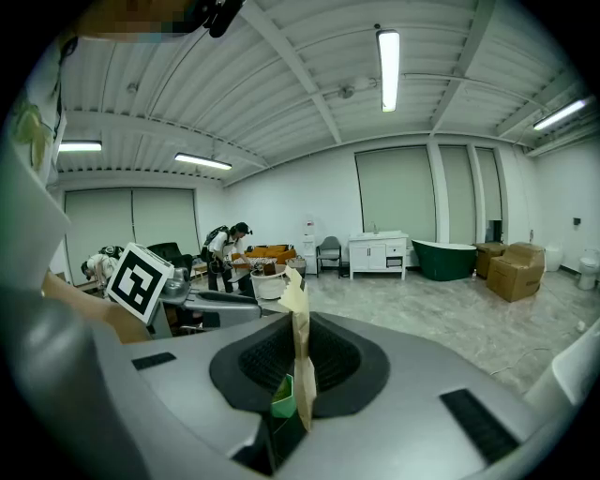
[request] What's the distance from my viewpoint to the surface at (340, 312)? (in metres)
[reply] ~1.76 metres
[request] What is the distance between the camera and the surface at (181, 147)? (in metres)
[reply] ~2.15 metres
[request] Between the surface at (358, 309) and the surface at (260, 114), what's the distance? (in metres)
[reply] ~3.44 metres
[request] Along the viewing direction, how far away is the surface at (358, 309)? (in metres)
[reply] ~1.75 metres
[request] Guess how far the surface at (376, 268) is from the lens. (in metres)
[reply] ~2.51 metres
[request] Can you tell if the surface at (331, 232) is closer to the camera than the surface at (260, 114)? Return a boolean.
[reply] false
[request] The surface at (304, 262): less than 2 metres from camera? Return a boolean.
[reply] false
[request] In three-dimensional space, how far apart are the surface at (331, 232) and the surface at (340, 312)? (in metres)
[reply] ~2.01 metres
